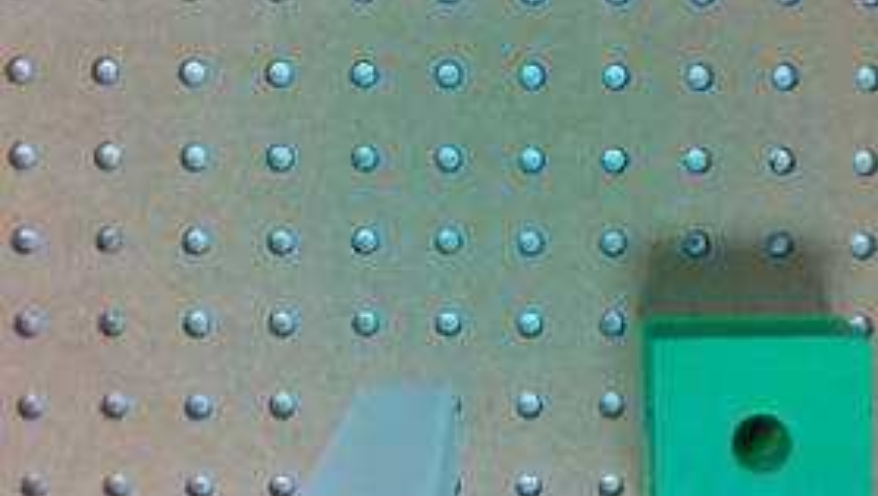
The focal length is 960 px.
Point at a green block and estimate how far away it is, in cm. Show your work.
Pixel: (754, 400)
Edges: (644, 430), (870, 430)
Span in the image = 870 - 644 = 226 px
True span ≈ 6.1 cm
Depth = focal length * true span / span in the image = 960 * 6.1 / 226 = 25.9 cm
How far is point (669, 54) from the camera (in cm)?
28.9
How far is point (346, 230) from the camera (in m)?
0.292
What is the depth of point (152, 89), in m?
0.288
